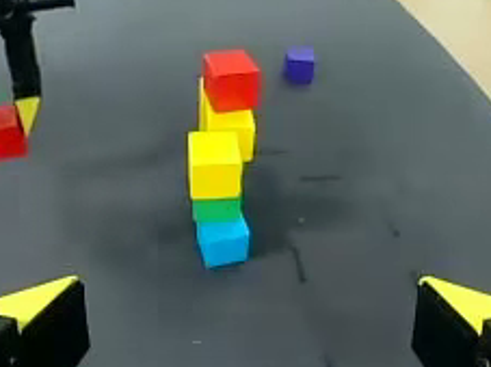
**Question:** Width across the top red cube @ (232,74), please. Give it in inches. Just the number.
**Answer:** 1.4

